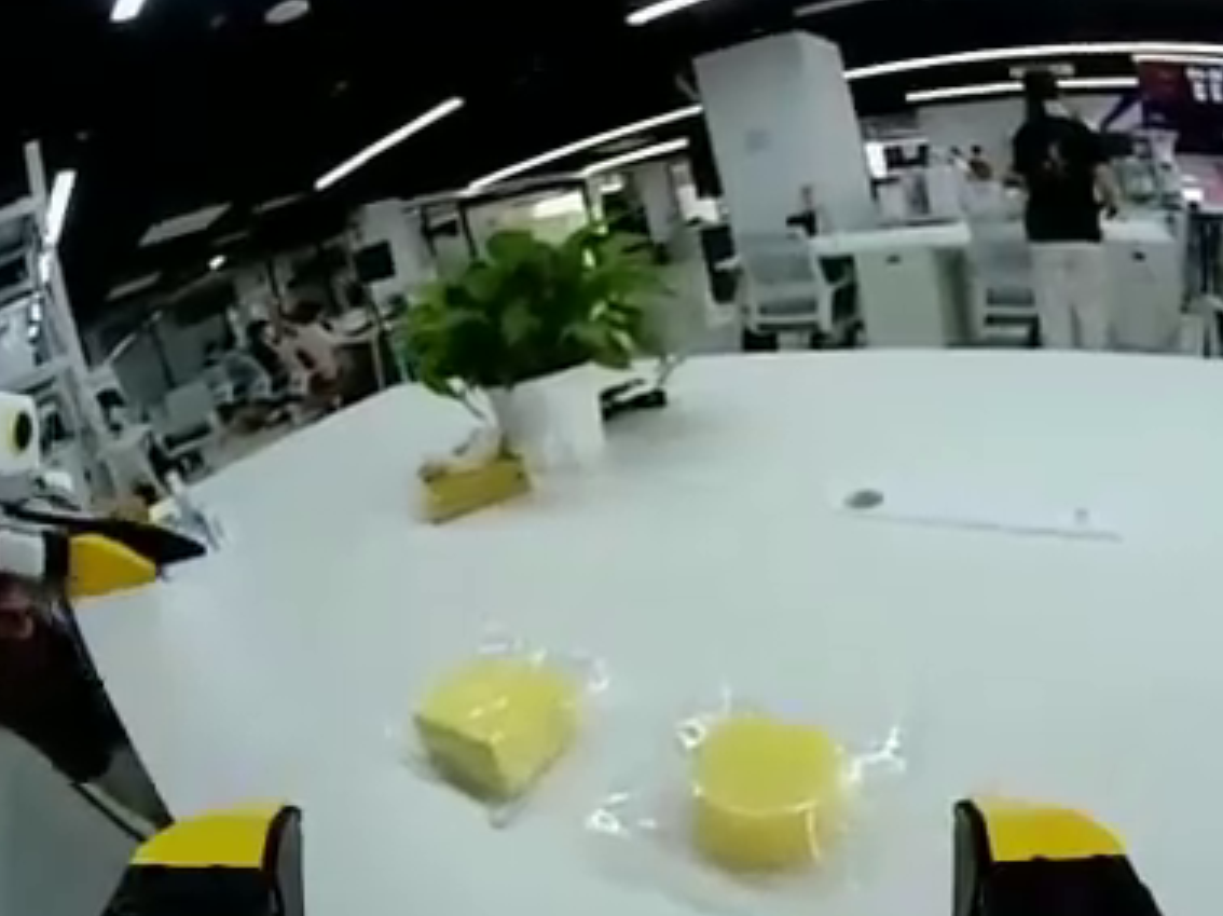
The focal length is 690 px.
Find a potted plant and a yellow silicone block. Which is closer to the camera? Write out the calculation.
Potted plant: at (516, 331), depth ≈ 76.4 cm
Yellow silicone block: at (768, 781), depth ≈ 30.9 cm
Comparison: 30.9 < 76.4
Closer: yellow silicone block
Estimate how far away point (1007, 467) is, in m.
0.62
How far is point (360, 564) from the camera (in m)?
0.78
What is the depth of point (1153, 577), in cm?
39.9
